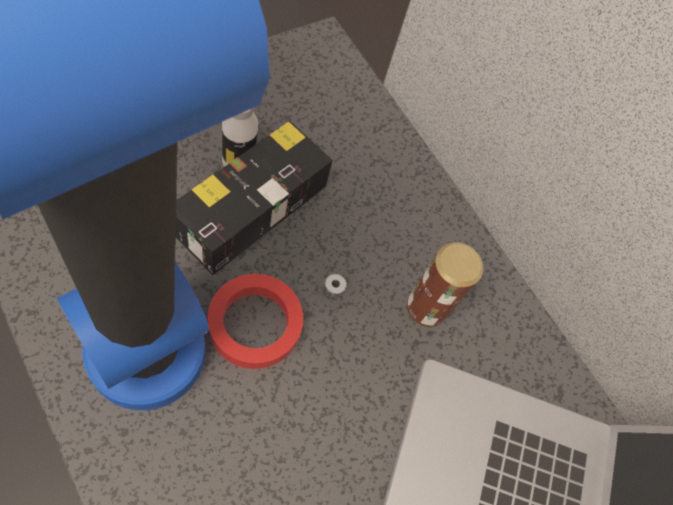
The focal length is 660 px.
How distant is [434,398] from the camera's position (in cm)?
76.2

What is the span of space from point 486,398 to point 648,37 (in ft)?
1.488

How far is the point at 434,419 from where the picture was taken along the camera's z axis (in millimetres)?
752

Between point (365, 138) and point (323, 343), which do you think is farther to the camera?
point (365, 138)

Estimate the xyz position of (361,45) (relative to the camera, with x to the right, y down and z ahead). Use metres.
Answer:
(0.074, -0.624, 1.989)

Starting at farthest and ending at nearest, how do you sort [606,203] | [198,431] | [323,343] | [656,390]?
1. [656,390]
2. [606,203]
3. [323,343]
4. [198,431]

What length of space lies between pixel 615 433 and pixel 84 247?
0.660 meters

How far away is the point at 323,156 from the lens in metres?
0.824

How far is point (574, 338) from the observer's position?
109.8cm

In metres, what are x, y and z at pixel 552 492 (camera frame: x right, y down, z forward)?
(0.241, 0.269, 0.735)

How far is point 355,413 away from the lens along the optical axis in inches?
29.62

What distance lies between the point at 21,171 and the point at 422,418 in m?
0.614

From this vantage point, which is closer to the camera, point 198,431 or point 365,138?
point 198,431

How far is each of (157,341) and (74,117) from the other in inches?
16.68

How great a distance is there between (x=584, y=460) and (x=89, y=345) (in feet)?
1.824

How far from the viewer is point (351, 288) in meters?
0.821

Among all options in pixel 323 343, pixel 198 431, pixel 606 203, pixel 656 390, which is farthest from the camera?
pixel 656 390

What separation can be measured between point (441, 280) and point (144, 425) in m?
0.358

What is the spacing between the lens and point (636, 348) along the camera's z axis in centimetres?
97.8

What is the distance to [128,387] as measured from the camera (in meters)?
0.692

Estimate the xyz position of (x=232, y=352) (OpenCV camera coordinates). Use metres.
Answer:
(-0.117, 0.113, 0.737)

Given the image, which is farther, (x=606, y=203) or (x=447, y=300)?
(x=606, y=203)

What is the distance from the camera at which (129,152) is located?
23.9 cm
